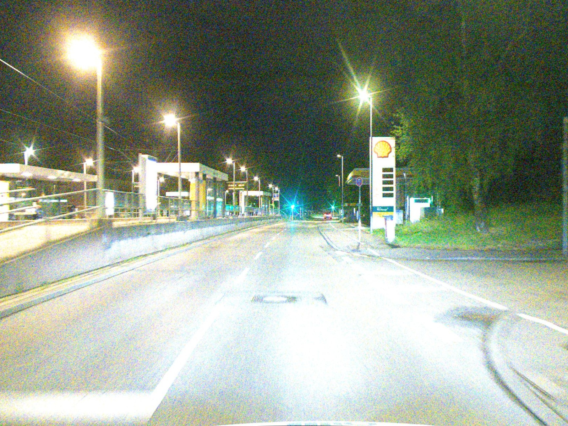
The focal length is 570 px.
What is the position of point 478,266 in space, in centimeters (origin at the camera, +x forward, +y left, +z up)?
(1550, -532, -140)

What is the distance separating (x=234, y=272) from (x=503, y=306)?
6882 millimetres

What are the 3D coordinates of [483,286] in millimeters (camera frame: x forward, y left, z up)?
(11515, -4046, -1415)

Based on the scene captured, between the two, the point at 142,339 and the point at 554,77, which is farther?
the point at 554,77

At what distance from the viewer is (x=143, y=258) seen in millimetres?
16366

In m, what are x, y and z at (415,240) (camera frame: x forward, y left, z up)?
(23.36, -5.40, -1.06)

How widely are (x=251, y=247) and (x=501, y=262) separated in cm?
1042

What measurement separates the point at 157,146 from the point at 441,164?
2336 centimetres

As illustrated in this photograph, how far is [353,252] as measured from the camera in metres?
21.8

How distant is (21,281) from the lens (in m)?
9.84

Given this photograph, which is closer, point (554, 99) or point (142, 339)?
point (142, 339)

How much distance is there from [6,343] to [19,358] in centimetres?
82

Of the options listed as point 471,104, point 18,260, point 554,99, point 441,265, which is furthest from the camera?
point 554,99

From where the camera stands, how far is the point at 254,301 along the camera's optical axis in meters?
9.47

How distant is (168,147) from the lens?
4096cm

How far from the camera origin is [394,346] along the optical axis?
645 centimetres

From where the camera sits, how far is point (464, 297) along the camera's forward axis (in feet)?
32.9

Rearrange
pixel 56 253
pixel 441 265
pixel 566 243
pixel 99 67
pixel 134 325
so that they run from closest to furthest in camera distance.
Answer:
pixel 134 325 → pixel 56 253 → pixel 99 67 → pixel 441 265 → pixel 566 243

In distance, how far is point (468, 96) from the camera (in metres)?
20.3

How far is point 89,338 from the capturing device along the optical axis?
6.81 metres

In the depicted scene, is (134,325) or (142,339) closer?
(142,339)

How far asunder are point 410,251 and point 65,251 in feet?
42.6

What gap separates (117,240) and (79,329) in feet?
27.0
